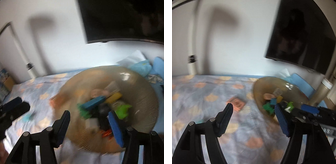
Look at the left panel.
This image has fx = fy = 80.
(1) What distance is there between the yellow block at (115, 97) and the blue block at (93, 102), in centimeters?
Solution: 8
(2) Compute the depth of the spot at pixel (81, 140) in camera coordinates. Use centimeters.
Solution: 14
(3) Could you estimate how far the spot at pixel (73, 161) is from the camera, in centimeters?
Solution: 14
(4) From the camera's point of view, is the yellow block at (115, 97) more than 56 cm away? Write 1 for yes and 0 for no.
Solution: 0
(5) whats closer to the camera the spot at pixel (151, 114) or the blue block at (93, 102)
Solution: spot at pixel (151, 114)
